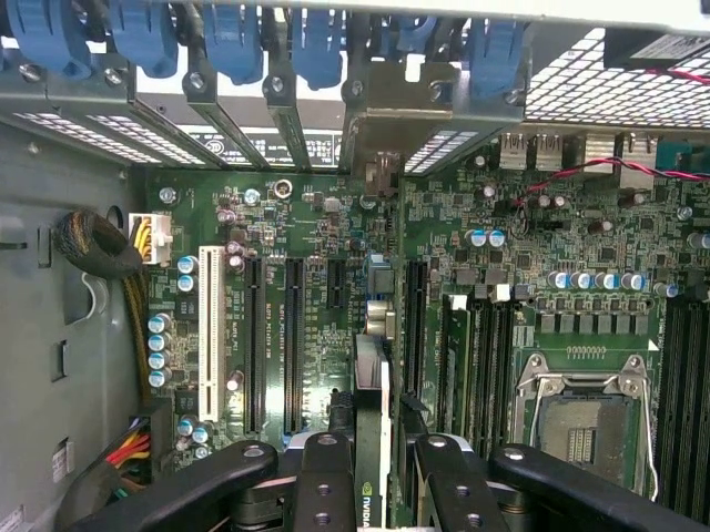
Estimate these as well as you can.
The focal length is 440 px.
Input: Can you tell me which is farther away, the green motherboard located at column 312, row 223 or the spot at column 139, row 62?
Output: the green motherboard located at column 312, row 223
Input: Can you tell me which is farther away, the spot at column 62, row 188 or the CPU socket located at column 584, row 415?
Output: the CPU socket located at column 584, row 415
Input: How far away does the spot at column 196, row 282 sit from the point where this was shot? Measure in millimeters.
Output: 217 mm
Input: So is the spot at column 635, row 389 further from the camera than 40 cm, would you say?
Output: no
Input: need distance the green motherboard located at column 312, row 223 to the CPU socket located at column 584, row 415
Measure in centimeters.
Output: 17.9 cm
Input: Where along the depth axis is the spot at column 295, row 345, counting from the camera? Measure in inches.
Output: 8.9 in
